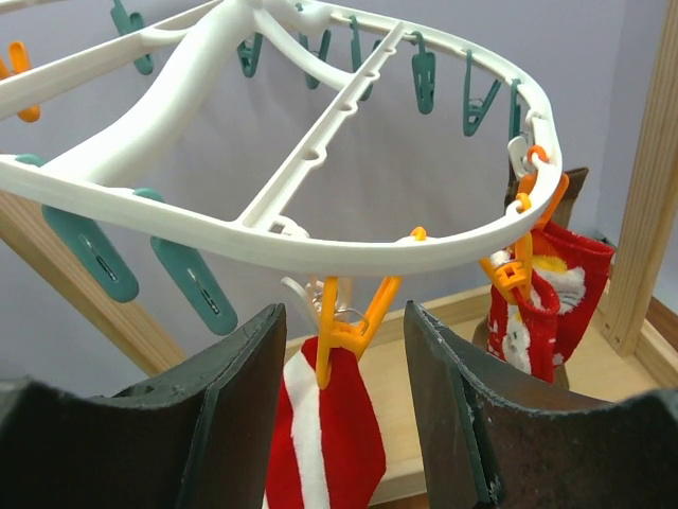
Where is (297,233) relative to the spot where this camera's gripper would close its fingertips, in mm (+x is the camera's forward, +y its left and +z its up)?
(0, 17, 28)

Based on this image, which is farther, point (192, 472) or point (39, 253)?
point (39, 253)

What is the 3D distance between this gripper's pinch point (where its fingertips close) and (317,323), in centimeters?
2.2

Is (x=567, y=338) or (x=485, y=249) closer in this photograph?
(x=485, y=249)

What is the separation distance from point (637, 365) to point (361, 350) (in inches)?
19.56

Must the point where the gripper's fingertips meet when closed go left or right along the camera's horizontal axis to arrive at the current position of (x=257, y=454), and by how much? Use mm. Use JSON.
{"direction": "left", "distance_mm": 21}

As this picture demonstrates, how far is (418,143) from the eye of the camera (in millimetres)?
560

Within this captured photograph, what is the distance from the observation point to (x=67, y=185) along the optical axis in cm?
15.0

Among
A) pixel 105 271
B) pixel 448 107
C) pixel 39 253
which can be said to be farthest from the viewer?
pixel 448 107

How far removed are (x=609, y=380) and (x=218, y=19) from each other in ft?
1.811

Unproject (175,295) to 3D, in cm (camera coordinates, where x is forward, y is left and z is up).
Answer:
(61.3, 25.4, -5.0)

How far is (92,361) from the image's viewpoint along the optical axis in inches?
25.73

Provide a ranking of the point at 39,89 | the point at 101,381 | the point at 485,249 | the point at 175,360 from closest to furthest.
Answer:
the point at 485,249, the point at 39,89, the point at 175,360, the point at 101,381

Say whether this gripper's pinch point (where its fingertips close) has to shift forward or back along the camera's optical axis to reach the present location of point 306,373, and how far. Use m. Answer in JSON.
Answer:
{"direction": "forward", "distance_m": 0.028}

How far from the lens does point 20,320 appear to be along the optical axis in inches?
23.06

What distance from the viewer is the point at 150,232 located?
155 mm

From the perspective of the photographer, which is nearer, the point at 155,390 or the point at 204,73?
the point at 155,390

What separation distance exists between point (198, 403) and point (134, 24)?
46.9 cm

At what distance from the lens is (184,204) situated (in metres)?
0.539

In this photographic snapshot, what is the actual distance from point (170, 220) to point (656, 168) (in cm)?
39.1

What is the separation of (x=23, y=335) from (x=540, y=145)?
71.0 centimetres

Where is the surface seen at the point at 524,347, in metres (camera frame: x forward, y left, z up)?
(0.221, -0.095, -0.046)

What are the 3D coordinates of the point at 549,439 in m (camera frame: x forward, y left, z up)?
(0.048, -0.023, -0.021)

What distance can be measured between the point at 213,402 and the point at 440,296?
668 mm

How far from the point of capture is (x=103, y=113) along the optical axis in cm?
47.6

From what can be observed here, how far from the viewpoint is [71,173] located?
155 mm

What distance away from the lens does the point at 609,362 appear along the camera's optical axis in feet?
1.699
